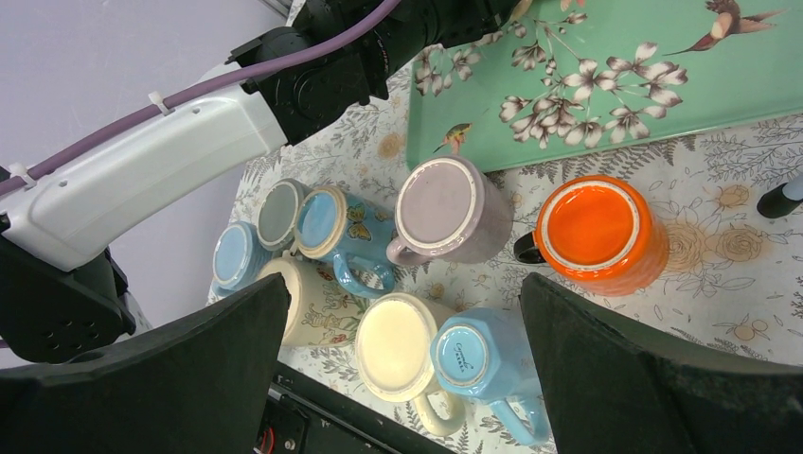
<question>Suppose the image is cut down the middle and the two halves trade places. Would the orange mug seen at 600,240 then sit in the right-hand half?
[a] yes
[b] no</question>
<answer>b</answer>
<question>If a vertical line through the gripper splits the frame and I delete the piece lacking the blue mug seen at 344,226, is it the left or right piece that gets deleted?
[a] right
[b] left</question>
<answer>a</answer>
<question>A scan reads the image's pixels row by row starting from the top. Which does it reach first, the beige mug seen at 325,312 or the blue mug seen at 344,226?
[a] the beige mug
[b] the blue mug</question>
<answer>b</answer>
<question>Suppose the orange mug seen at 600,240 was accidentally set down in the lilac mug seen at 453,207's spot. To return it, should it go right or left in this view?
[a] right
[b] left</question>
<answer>a</answer>
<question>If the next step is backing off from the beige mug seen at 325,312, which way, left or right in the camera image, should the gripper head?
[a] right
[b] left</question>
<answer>a</answer>
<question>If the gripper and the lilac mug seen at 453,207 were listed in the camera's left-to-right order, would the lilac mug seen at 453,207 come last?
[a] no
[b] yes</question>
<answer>b</answer>
